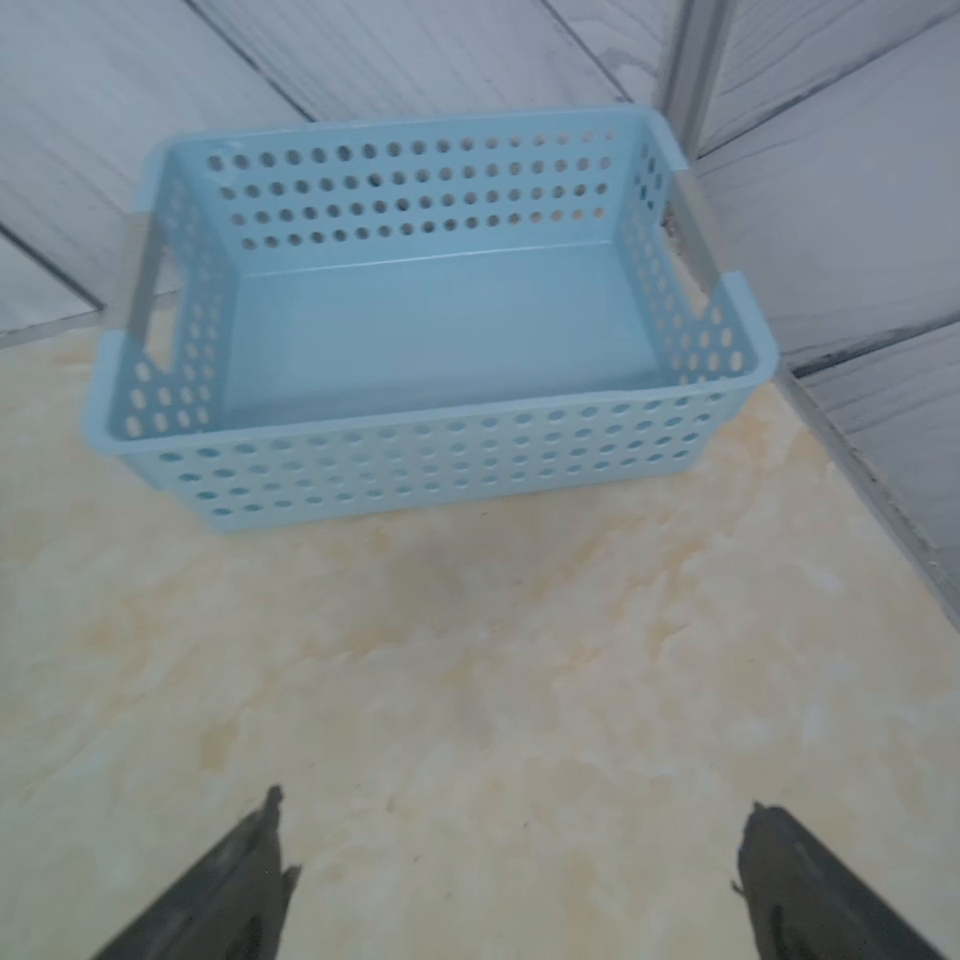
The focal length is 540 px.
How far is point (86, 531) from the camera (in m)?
0.275
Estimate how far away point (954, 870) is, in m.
0.218
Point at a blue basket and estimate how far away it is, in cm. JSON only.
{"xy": [442, 334], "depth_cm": 33.5}
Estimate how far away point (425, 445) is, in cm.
23.3
